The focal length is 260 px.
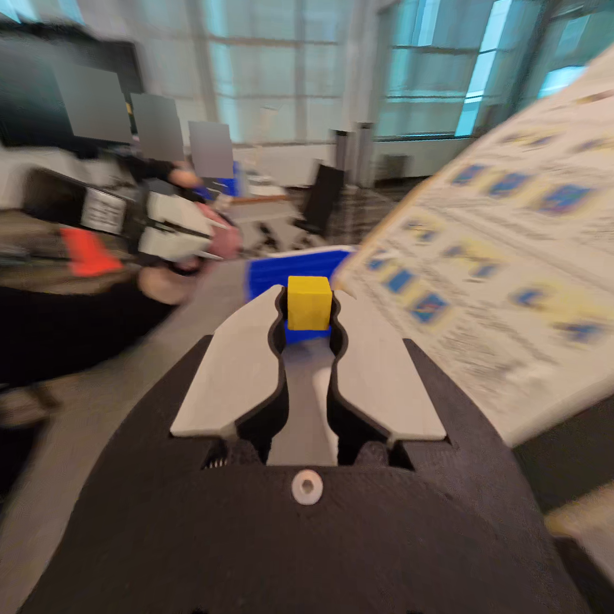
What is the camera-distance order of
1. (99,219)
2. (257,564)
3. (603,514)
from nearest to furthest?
1. (257,564)
2. (603,514)
3. (99,219)

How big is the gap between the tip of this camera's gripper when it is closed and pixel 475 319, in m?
0.17

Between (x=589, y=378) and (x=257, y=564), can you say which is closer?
(x=257, y=564)

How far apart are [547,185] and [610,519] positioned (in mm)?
385

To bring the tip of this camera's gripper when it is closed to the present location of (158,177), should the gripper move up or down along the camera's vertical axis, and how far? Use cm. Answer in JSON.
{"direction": "up", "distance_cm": 100.8}

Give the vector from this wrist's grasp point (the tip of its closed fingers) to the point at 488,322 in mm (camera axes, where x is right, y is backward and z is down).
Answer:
(156, -77, 21)

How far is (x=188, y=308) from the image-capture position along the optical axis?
0.63 m

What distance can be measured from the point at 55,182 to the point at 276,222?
138.1 centimetres

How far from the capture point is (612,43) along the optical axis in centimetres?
338.7

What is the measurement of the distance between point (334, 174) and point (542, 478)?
4.587ft

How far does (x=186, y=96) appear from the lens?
4020 mm

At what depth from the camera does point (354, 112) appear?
183.23 inches

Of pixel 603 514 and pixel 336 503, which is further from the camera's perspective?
pixel 603 514

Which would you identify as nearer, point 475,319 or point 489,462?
point 489,462

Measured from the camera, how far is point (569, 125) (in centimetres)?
26.7

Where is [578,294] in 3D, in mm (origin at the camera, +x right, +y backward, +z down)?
(198, -188, -9)

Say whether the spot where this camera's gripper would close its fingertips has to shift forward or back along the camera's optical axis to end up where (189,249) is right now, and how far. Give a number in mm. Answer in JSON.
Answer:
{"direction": "forward", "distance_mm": 87}

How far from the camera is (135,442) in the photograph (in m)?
0.06

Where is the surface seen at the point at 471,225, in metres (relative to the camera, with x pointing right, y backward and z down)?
(0.177, -0.276, -0.087)

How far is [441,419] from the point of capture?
6.7 cm

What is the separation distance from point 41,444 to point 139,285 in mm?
261

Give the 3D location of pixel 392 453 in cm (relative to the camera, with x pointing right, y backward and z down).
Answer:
(2.1, -6.4, 3.6)

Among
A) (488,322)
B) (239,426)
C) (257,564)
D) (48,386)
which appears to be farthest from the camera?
(48,386)

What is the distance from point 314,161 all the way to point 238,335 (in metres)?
5.65

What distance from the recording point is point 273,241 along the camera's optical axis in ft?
3.38

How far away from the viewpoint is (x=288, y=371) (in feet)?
1.55

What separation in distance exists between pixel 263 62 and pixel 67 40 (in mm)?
2588
